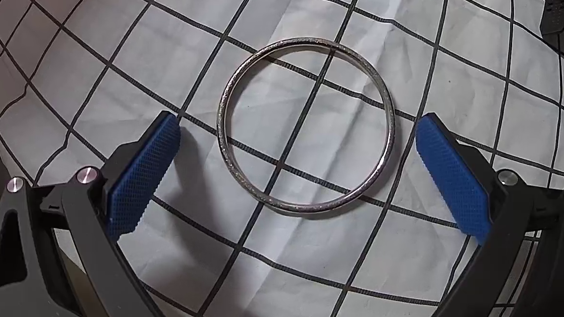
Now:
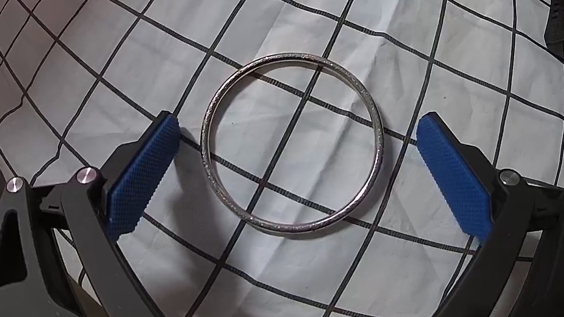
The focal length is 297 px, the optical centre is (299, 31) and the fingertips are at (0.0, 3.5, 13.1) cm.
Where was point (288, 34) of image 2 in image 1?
[300, 19]
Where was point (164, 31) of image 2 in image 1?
[176, 16]
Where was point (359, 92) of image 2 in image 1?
[371, 76]
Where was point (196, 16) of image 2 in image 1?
[207, 1]
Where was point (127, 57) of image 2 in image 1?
[138, 43]
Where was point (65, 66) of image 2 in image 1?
[71, 53]
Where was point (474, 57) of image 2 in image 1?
[475, 44]
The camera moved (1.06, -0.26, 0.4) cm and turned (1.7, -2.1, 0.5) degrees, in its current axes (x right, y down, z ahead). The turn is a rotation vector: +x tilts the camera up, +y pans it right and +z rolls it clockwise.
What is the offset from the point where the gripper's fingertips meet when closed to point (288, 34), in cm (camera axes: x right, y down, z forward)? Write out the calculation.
Same point in image 1: (300, 19)
Lens distortion: small
Without the rotation = (300, 19) rotated by (-1.7, 2.1, -0.5) degrees = (311, 28)
Shift in x = 311 - 288 = 23 px
Pixels from centre = 311 - 299 = 12 px
Depth = (focal length * move right - pixels from centre * move ahead) / shift = (297 * 1.06 - 12 * 0.4) / 23 = (314.82 - 4.8) / 23 = 310.02 / 23 = 13.5 cm
Right of the camera = (x - centre x) * depth / focal length = (288 - 299) * 13.5 / 297 = -0.5 cm
Down from the camera = (y - centre y) * depth / focal length = (34 - 31) * 13.5 / 297 = 0.1 cm
Offset = (right, down, depth) - fingertips = (-0.5, 0.1, 13.5) - (0.0, 3.5, 13.1) = (-0.5, -3.4, 0.4) cm
Between the fingers? no
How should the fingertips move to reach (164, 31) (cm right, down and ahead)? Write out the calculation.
Same point in image 1: (176, 16)
Lens distortion: small
Without the rotation = (176, 16) rotated by (-1.7, 2.1, -0.5) degrees = (189, 26)
Shift in x = 189 - 164 = 25 px
Pixels from centre = 189 - 299 = -110 px
Depth = (focal length * move right - pixels from centre * move ahead) / shift = (297 * 1.06 - (-110) * 0.4) / 25 = (314.82 - (-44)) / 25 = 358.82 / 25 = 14.4 cm
Right of the camera: about -7.0 cm
Down from the camera: about 0.0 cm
Offset = (right, down, depth) - fingertips = (-7.0, 0.0, 14.4) - (0.0, 3.5, 13.1) = (-7.0, -3.5, 1.3) cm
Between the fingers? no
